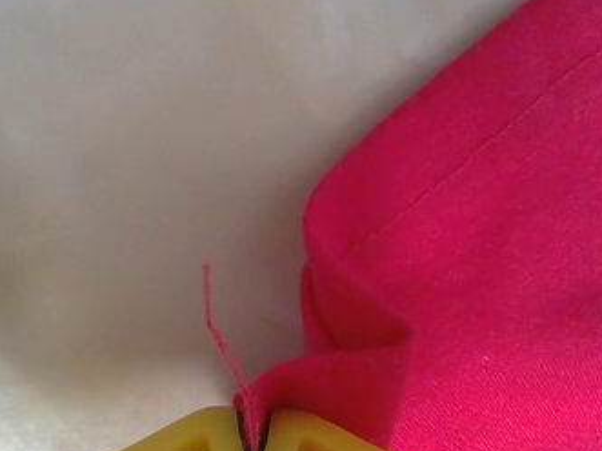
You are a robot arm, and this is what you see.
The range from the camera to the spot at 62,15 is 0.087 metres.
The range from the camera to the spot at 504,390 is 0.124 metres.
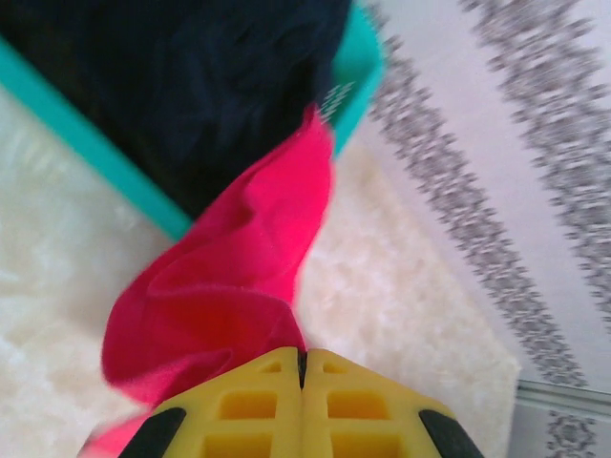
The range from the camera to the spot at 457,263 is 0.567 metres.
The range from the camera to the spot at 64,140 is 0.163 metres.
